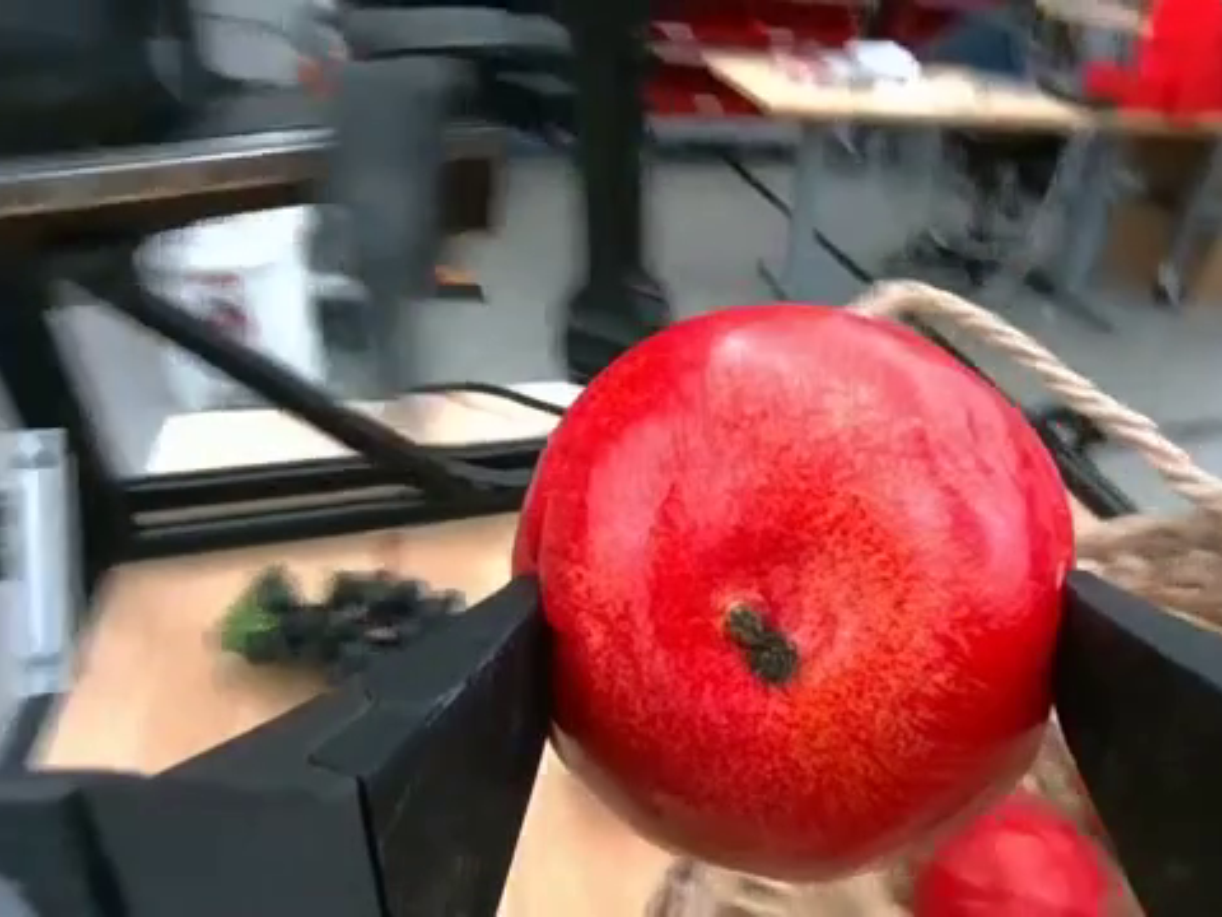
**Judging by the image, how wide do you think the red fruit at 798,523 is, in mm? No need to be exact.**
63mm

**Depth to the red fruit at 798,523, please. Use mm. No need to be exact.**
88mm

